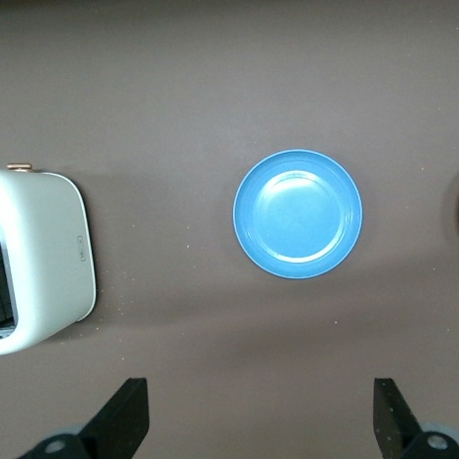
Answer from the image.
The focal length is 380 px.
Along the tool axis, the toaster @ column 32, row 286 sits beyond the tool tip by 28.3 centimeters.
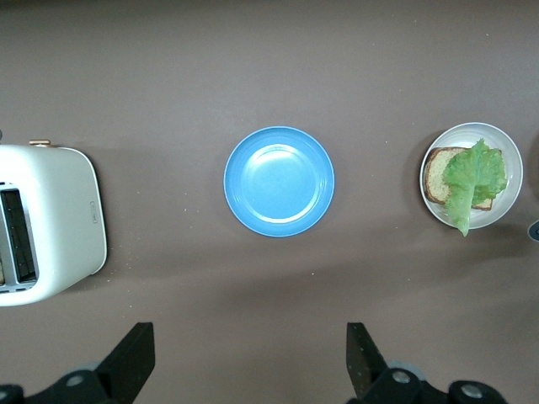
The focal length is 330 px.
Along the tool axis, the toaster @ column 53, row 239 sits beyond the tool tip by 28.3 centimeters.
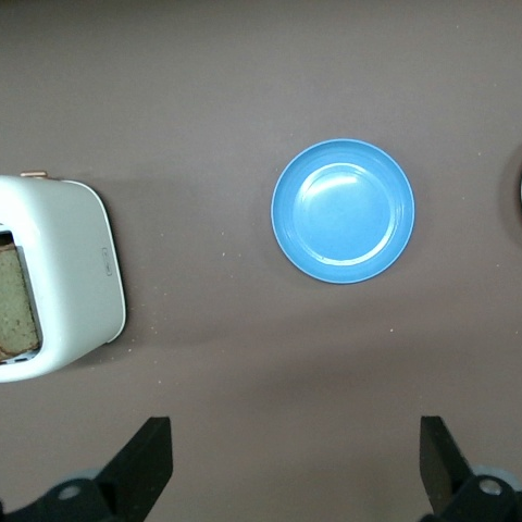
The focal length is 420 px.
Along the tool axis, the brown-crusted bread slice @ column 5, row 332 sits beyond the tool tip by 24.0 centimeters.
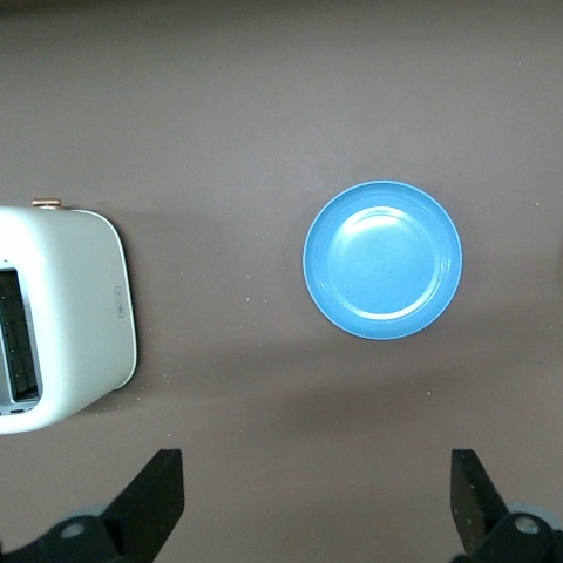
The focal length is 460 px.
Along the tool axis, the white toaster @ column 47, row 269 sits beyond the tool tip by 27.1 centimeters.
